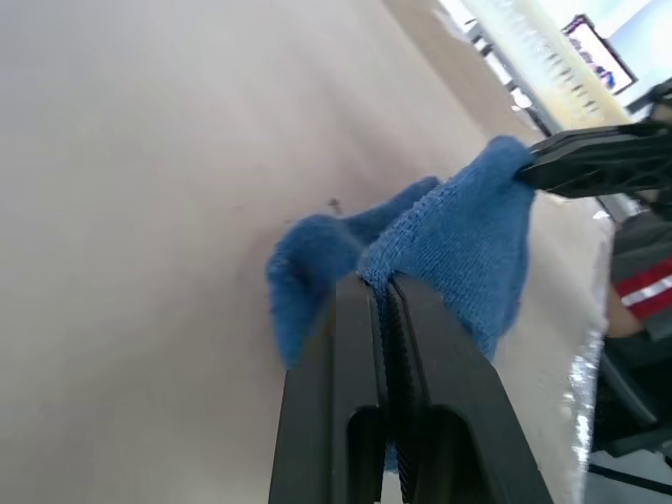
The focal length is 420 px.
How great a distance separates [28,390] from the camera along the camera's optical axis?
0.083 meters

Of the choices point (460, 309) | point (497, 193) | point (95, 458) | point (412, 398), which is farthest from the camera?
point (497, 193)

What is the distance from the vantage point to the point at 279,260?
127mm

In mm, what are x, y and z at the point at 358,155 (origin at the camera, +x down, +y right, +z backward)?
(-51, 12, -216)

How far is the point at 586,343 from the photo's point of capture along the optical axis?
0.293 metres

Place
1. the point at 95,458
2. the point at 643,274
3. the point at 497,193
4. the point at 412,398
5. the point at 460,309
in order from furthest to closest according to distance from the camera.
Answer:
the point at 643,274
the point at 497,193
the point at 460,309
the point at 95,458
the point at 412,398

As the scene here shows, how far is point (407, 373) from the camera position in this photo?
0.215 feet

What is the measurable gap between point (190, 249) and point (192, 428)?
0.168ft

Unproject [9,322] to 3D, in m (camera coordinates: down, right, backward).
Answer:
(0.015, -0.070, -0.087)

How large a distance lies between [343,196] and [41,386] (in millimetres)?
134

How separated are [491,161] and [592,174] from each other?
0.184ft

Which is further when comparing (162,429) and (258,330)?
(258,330)

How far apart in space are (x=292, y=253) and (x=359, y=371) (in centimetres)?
6.8

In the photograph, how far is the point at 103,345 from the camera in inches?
3.77

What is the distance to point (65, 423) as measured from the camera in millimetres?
84

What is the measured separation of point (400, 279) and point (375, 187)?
0.126 m

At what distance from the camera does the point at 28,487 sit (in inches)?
2.97

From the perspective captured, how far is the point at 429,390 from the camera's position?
0.202 feet

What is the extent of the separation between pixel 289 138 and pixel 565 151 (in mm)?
128

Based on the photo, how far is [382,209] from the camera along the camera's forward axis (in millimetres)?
180

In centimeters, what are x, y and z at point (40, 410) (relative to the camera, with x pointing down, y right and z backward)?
(3.2, -6.0, -8.2)

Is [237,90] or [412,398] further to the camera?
[237,90]

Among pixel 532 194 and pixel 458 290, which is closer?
pixel 458 290
